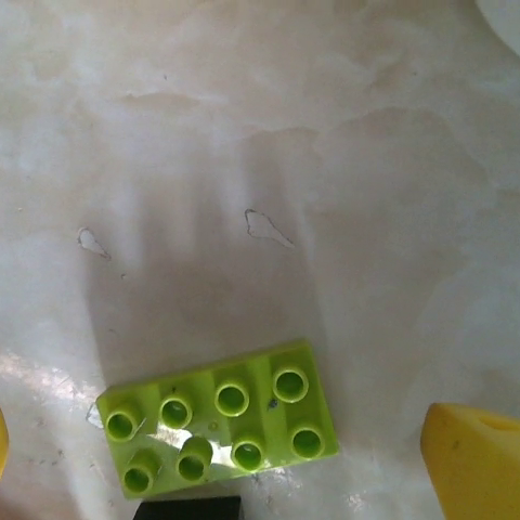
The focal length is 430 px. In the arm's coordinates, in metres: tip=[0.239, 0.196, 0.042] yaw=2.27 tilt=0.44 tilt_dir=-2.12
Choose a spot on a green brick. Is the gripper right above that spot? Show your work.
Green brick: pixel (235, 417)
Going straight down, the gripper lands at: (226, 394)
Error right in the picture ~ 0.002 m
Error up in the picture ~ -0.007 m
Picture right, in the arm's axes = (cos(yaw), sin(yaw)) = (cos(2.27), sin(2.27)) = (-0.644, 0.765)
Picture up, in the arm's axes = (-sin(yaw), cos(yaw)) = (-0.765, -0.644)
Move = error right * picture right + error up * picture up = 0.002 * (-0.644, 0.765) + (-0.007) * (-0.765, -0.644) = (0.004, 0.006) m
New position = tip + move = (0.239, 0.196) + (0.004, 0.006) = (0.243, 0.202) m
Distance to move = sqrt(0.004**2 + 0.006**2) = 0.007 m
Lined up (within 0.02 m)? 0.007 < 0.02, so yes
